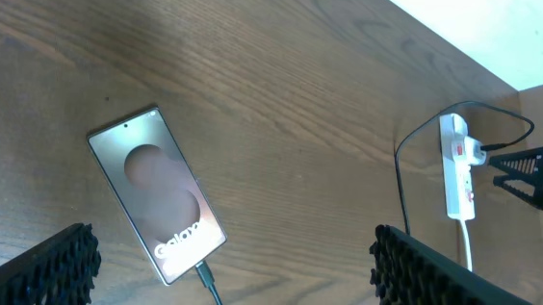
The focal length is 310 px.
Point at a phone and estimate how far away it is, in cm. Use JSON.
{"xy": [134, 146], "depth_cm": 30.7}
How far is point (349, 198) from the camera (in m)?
0.46
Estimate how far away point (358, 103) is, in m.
0.52
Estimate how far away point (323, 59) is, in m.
0.49
